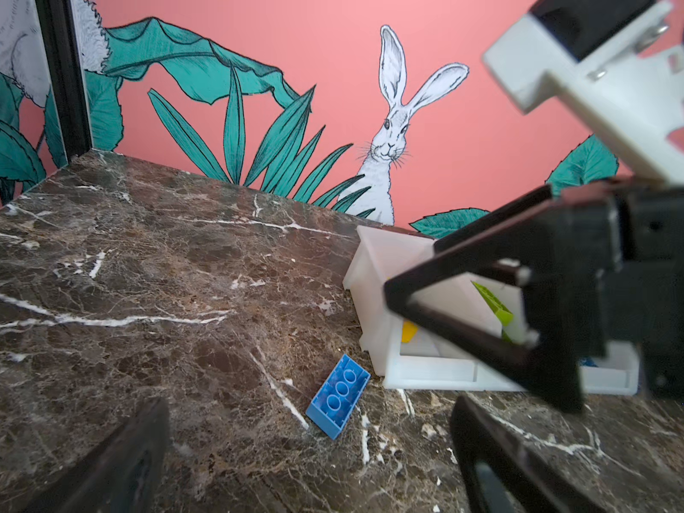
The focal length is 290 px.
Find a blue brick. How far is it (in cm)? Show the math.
Pixel: (330, 408)
Edges: (319, 426), (360, 366)
Size in pixels = sqrt((360 - 319)**2 + (426 - 366)**2) = 73 px
Real size ~ 6.7 cm
Distance = focal length * real size / size in pixels = 290 * 6.7 / 73 = 26.6 cm
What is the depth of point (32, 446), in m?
0.194
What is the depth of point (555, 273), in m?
0.091
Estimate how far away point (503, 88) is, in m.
0.126
